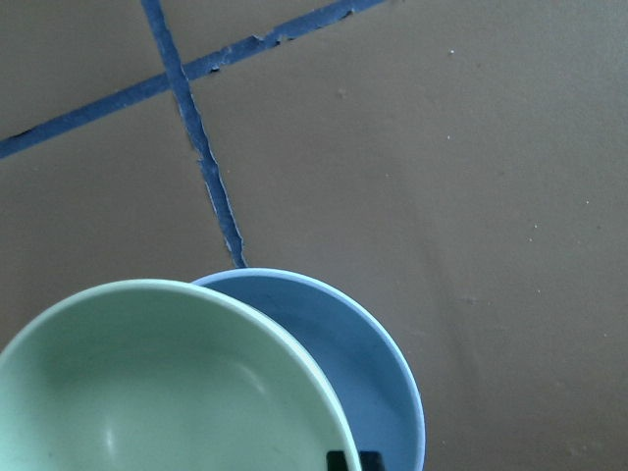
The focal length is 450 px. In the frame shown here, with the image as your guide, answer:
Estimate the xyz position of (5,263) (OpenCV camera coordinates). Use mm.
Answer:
(-179, 17, 261)

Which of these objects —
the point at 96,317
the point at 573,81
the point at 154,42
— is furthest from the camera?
the point at 154,42

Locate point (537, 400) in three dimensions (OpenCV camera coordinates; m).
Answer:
(0.113, 0.085, 0.231)

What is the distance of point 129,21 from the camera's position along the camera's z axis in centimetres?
24.9

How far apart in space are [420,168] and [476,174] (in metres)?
0.03

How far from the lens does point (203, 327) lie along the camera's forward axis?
17.2cm

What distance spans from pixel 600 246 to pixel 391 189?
0.11m

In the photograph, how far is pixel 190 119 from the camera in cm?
24.7

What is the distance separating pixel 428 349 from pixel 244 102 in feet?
0.53

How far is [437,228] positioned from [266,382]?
0.385 feet

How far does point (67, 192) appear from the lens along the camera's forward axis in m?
0.26

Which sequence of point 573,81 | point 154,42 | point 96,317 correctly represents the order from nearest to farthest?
point 96,317 → point 573,81 → point 154,42

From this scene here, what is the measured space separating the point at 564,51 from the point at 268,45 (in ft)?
0.49

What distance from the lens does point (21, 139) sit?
0.845ft

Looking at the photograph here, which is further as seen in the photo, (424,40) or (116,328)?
(424,40)

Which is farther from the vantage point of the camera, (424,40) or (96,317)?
(424,40)

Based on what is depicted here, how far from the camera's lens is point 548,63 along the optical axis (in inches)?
8.95

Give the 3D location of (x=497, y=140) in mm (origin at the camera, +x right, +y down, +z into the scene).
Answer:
(92, -47, 230)

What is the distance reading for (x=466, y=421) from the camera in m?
0.23

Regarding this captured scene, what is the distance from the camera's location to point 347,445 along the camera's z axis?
6.01 inches

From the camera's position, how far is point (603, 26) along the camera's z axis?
22.4 cm

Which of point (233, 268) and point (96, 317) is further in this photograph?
point (233, 268)

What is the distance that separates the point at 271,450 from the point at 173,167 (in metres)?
0.15
